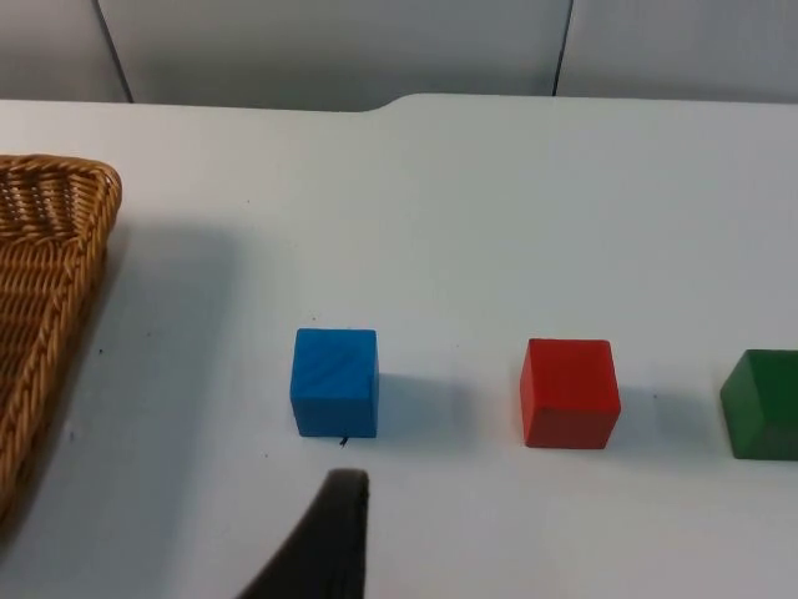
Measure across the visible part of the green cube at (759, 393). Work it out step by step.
Real size ≈ 6.2 cm
Edges: (759, 350), (759, 458)
Size in pixels = 458 - 350 = 108 px
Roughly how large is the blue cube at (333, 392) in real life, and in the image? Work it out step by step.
Real size ≈ 6.3 cm
Edges: (333, 435), (335, 329)
Size in pixels = sqrt((335 - 333)^2 + (435 - 329)^2) = 106 px
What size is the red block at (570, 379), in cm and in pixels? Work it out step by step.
Real size ≈ 6.2 cm
Edges: (570, 341), (570, 447)
Size in pixels = 447 - 341 = 106 px
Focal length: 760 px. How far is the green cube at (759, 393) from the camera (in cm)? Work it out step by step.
Distance = focal length * real size / size in pixels = 760 * 6.2 / 108 = 43.6 cm
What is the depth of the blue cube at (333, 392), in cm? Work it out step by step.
Distance = focal length * real size / size in pixels = 760 * 6.3 / 106 = 45.2 cm
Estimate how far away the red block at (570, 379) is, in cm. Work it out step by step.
Distance = focal length * real size / size in pixels = 760 * 6.2 / 106 = 44.5 cm
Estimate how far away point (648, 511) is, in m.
0.429
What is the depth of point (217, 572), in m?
0.407
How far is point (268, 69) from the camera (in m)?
0.677
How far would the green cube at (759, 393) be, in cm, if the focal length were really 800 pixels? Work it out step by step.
Distance = focal length * real size / size in pixels = 800 * 6.2 / 108 = 45.9 cm
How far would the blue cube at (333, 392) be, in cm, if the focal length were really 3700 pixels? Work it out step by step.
Distance = focal length * real size / size in pixels = 3700 * 6.3 / 106 = 219.9 cm
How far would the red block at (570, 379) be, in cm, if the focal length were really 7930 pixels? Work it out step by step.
Distance = focal length * real size / size in pixels = 7930 * 6.2 / 106 = 463.8 cm
